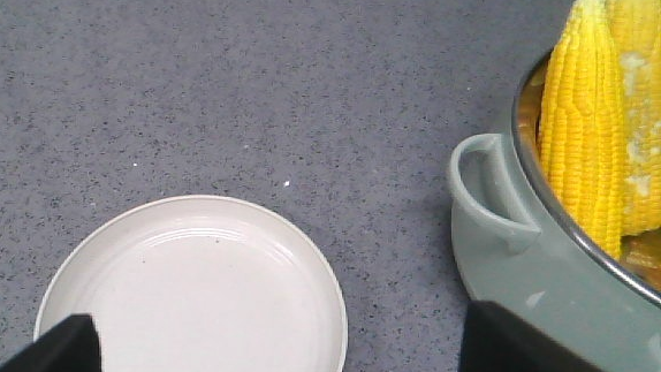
gripper pushed 110 millimeters where it points... still short of the bare white plate? Write 1 for yes and 0 for no.
1

I want to know how far the pot is from the camera.
320 millimeters

Suppose you drive the end effector forward by 500 millimeters. Would you still come up short of the corn at column 583, row 112? Write 1 for yes and 0 for no.
0

Would a move to the left bring the gripper in line with the bare white plate? Write 1 for yes and 0 for no.
1

In this picture, the corn at column 583, row 112 is left of the gripper or right?
right

Relative to my gripper, is the pot on the left or the right?
right

